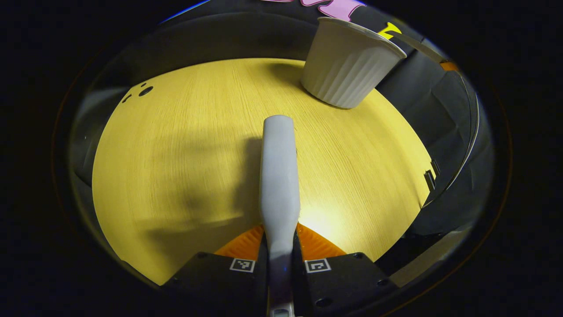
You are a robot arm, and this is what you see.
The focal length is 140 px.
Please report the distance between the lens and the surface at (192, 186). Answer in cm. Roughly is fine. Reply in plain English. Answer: The depth of the surface at (192, 186) is 15 cm.
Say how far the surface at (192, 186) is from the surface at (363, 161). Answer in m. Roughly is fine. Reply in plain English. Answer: The direct distance between the surface at (192, 186) and the surface at (363, 161) works out to 0.29 m.
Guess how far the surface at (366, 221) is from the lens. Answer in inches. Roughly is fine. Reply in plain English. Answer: The surface at (366, 221) appears at a camera distance of 7 in.
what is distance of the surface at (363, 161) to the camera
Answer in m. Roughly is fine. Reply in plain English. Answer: In camera coordinates, the surface at (363, 161) has a depth of 0.24 m.
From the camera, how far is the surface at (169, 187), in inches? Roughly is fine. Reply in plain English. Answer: The range from the camera to the surface at (169, 187) is 6 in.
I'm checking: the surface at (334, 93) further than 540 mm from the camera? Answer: no
